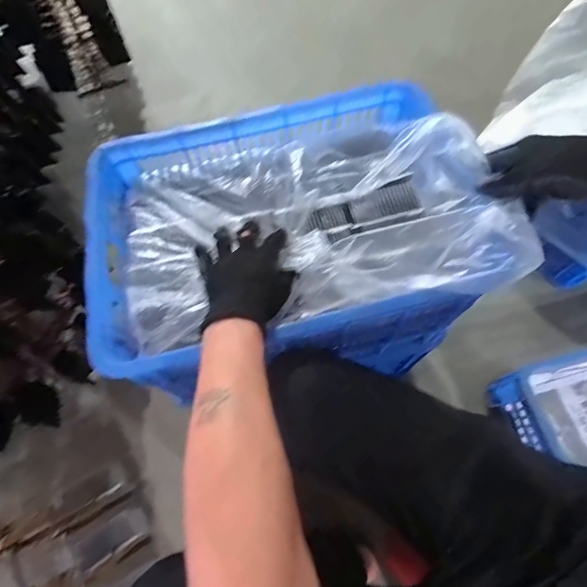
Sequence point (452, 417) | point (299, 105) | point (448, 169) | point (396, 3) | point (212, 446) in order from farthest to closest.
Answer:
1. point (396, 3)
2. point (299, 105)
3. point (448, 169)
4. point (452, 417)
5. point (212, 446)

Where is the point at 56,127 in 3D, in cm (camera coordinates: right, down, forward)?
(-79.6, -55.8, 119.5)

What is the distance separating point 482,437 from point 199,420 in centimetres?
29.9

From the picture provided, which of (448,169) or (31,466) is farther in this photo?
(31,466)

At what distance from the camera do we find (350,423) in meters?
0.403

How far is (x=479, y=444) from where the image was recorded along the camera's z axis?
377 mm

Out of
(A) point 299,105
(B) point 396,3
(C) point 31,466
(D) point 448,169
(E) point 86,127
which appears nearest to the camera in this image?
(D) point 448,169

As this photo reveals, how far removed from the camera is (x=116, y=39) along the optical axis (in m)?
1.310

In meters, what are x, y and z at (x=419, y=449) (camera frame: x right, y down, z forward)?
(0.137, 0.170, 0.387)

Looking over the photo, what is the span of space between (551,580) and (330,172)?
501mm

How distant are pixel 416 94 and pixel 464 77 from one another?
0.865m

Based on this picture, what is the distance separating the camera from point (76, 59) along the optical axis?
129.0 centimetres

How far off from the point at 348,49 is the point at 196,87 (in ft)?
2.324

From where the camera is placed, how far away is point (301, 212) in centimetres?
49.7

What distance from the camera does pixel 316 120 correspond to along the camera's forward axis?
54.1 centimetres

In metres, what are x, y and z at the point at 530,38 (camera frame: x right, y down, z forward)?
(0.616, -0.660, 0.924)

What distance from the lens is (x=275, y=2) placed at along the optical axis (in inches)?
57.28

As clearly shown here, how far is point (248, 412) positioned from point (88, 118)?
1.497 m

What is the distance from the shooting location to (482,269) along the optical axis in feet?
1.268

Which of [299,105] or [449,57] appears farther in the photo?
[449,57]

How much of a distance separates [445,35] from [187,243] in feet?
3.715

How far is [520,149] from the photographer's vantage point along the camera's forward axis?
0.412 m
